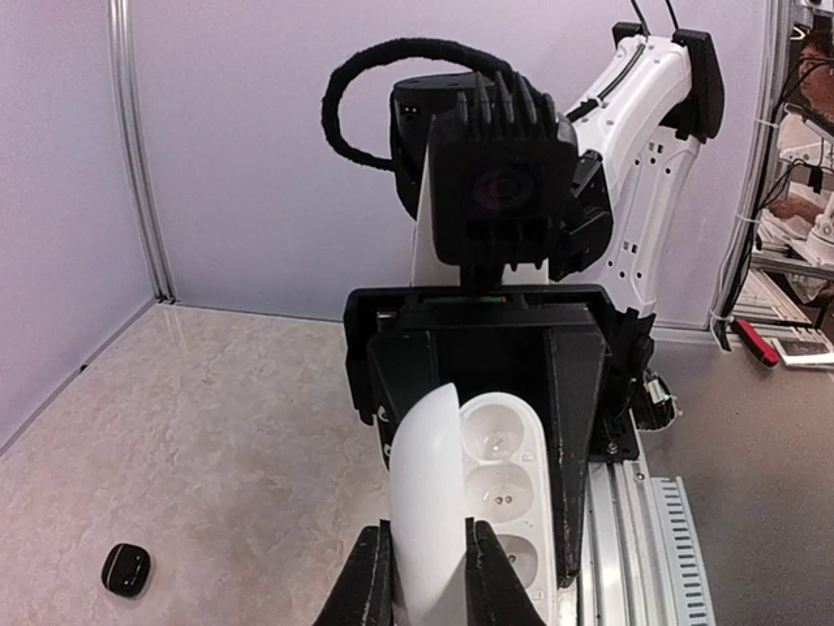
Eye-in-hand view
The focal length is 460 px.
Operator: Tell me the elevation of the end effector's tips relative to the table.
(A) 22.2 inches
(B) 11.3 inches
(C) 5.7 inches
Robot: (B)
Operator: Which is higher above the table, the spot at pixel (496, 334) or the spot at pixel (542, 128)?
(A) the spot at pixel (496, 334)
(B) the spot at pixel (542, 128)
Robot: (B)
